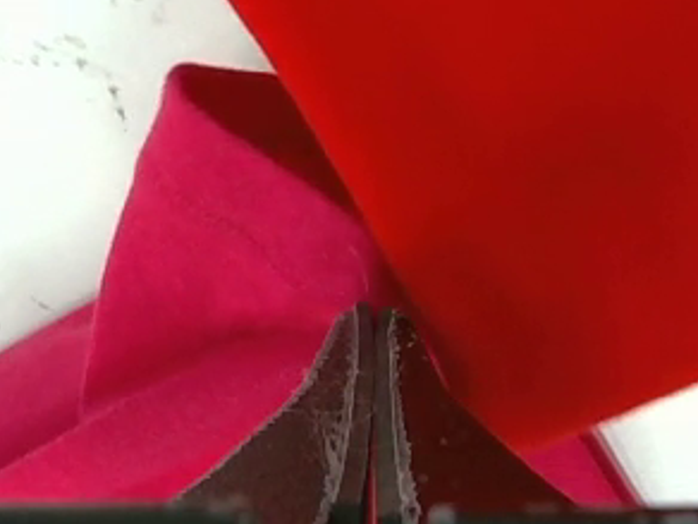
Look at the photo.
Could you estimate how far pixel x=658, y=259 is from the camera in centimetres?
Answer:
14.7
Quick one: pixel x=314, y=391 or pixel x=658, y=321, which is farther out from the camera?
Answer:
pixel x=658, y=321
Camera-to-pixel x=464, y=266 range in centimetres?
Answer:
15.2
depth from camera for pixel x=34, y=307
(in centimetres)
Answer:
26.5
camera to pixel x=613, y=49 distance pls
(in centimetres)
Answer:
14.8
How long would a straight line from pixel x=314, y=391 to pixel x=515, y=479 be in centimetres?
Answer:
3.3
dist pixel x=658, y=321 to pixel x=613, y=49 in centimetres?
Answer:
4.4
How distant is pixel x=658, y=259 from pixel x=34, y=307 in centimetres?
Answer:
18.1
